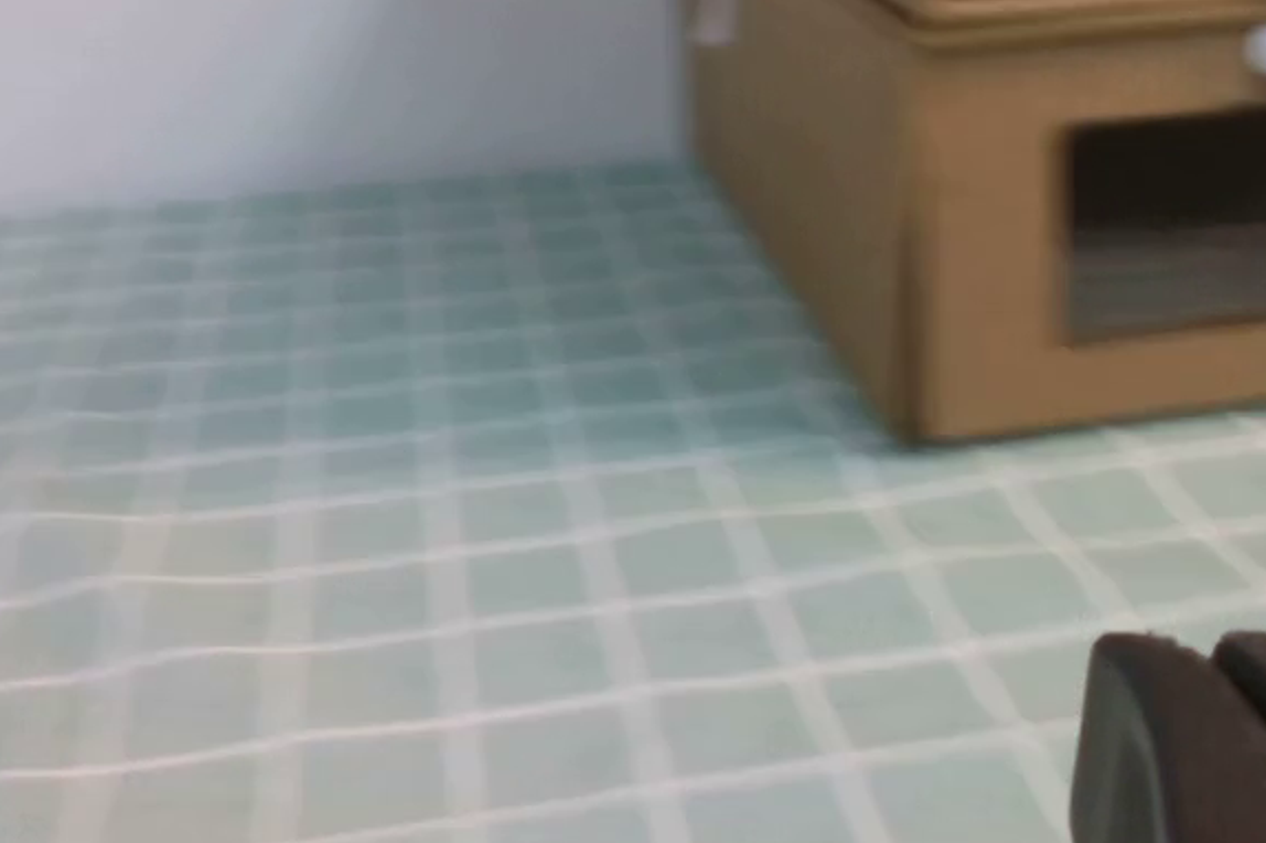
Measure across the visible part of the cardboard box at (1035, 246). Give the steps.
Physical size ~ 13.1 cm
Edges: (1000, 434), (1078, 28)
Size in the image = sqrt((1078 - 1000)**2 + (434 - 28)**2) = 413 px
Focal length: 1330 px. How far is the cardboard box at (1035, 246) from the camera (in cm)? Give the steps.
Depth = focal length * physical size / size in the image = 1330 * 13.1 / 413 = 42.2 cm
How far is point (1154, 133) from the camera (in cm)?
42.9
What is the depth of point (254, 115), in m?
0.671
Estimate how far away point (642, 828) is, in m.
0.317
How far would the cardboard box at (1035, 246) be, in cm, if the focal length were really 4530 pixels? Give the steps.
Depth = focal length * physical size / size in the image = 4530 * 13.1 / 413 = 143.7 cm
